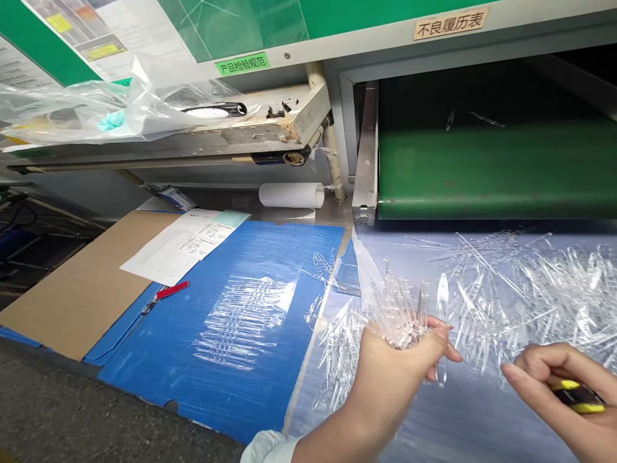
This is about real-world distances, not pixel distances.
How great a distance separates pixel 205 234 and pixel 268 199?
228 mm

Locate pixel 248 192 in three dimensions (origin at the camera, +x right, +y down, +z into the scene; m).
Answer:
(-0.193, -0.165, 0.670)

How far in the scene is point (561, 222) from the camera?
374 mm

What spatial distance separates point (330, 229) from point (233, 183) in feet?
1.278

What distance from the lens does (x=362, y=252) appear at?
434 millimetres

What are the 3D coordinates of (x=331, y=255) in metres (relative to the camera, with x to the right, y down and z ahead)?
(0.053, 0.073, 0.452)

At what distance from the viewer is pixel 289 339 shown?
35.9 cm

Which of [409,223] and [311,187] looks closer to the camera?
[409,223]

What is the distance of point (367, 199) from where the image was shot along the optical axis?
0.351 meters

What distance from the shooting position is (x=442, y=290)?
0.191 metres

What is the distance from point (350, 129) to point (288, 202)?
0.259 meters

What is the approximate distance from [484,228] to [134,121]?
62.5 centimetres

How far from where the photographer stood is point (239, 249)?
53.7 centimetres

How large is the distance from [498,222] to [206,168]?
2.750 ft

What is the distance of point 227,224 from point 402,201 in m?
0.485

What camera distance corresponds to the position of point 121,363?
1.330 ft

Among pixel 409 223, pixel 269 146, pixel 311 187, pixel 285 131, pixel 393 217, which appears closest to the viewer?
pixel 285 131

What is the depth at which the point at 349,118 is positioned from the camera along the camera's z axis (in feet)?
1.347

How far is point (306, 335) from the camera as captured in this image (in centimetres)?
35.6

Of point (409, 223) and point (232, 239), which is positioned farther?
point (232, 239)

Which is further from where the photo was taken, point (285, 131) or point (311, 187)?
point (311, 187)

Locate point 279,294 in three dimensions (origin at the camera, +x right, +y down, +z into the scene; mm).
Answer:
(-60, 173, 424)

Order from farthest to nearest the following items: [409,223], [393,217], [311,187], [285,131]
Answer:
[311,187] → [409,223] → [393,217] → [285,131]
